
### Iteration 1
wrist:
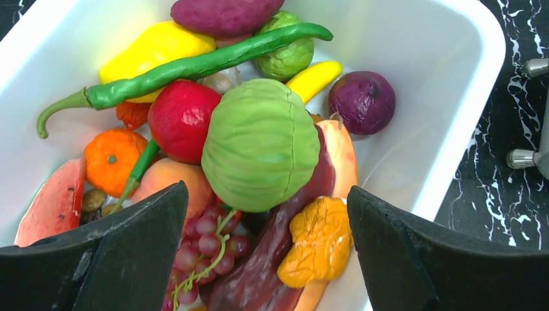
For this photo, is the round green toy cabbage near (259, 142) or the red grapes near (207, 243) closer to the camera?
The round green toy cabbage
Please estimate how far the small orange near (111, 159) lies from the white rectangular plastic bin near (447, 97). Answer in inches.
11.8 inches
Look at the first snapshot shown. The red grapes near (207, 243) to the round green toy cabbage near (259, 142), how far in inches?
4.1 inches

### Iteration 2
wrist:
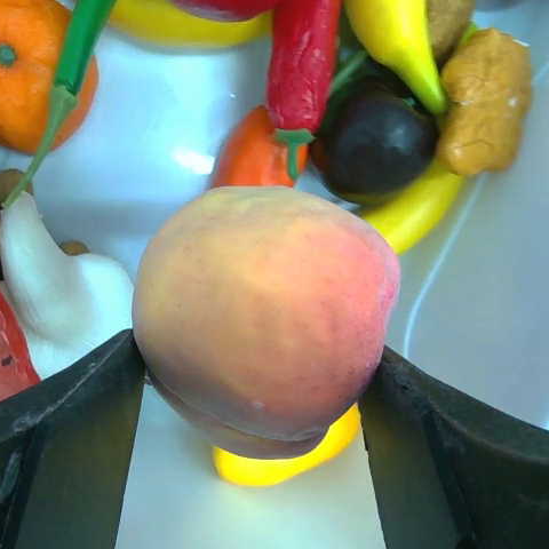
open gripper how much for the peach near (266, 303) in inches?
2.4 inches
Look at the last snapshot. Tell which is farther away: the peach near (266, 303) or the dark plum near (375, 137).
The dark plum
